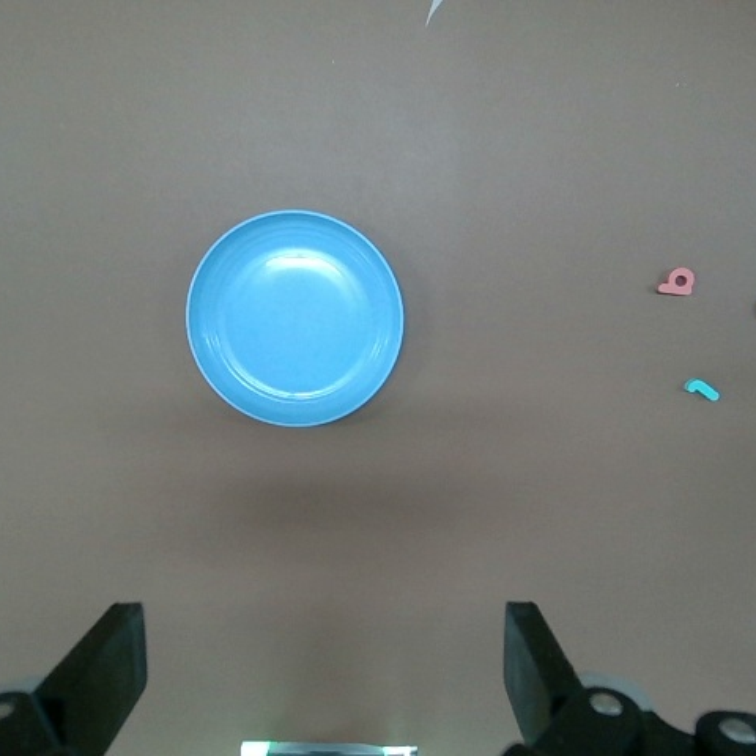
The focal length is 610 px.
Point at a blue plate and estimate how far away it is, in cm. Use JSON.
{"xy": [295, 303], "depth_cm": 57.1}
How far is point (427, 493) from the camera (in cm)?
61.7
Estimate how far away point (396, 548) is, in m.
0.63
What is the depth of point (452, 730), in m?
0.67
